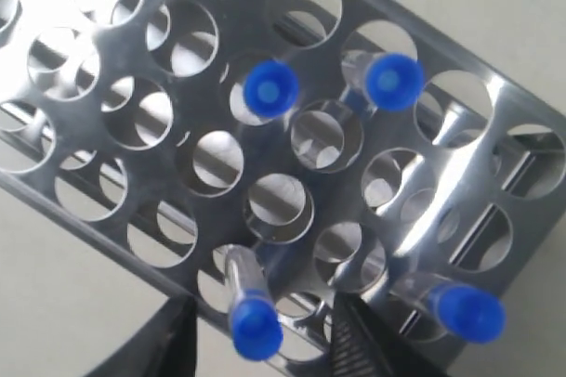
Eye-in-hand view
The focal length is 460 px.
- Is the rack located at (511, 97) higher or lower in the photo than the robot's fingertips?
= higher
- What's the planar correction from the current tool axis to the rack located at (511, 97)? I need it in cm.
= right: 7.0, up: 5.4
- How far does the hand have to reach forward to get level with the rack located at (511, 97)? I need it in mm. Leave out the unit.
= 31
